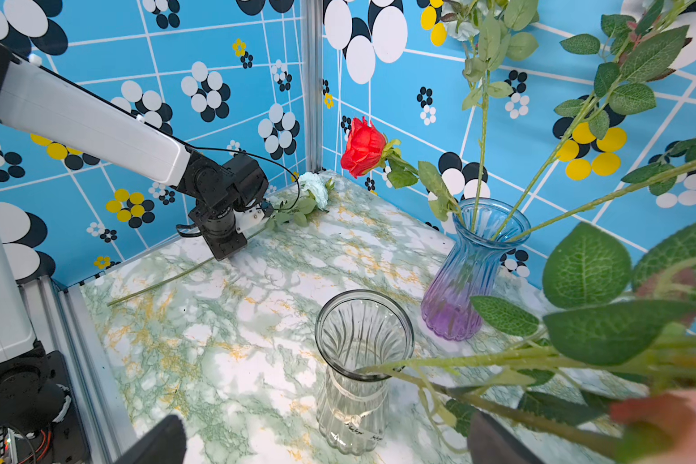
(1) To bring the green stem @ (667, 173) to the vase @ (464, 280), should the robot move it toward the left or the right side of the image?
Solution: left
(2) If the robot picked up the vase @ (464, 280) and set it down at the green stem @ (667, 173), would the object move farther from the camera or closer to the camera?
Solution: closer
(3) Up or down: which image direction moves the gripper away from the green stem @ (667, 173)?
Solution: down
